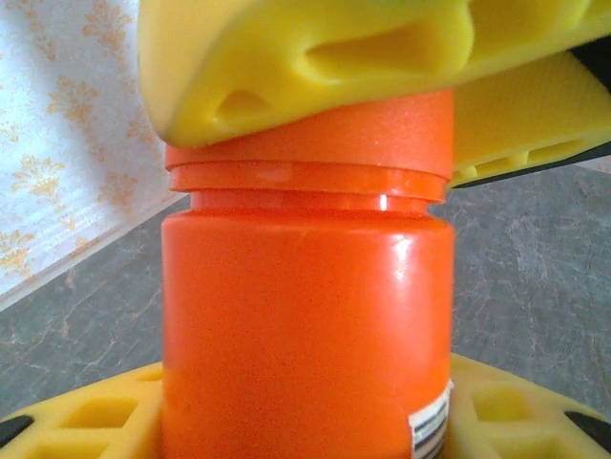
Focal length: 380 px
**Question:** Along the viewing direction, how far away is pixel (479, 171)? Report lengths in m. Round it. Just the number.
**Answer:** 0.09

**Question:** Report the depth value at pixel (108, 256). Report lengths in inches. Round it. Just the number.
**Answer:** 18

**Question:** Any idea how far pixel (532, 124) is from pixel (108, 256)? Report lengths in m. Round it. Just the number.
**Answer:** 0.49

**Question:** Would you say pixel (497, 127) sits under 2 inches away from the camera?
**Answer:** No.

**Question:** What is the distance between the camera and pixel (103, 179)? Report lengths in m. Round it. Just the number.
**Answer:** 0.49

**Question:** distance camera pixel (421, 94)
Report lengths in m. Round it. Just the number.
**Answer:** 0.05

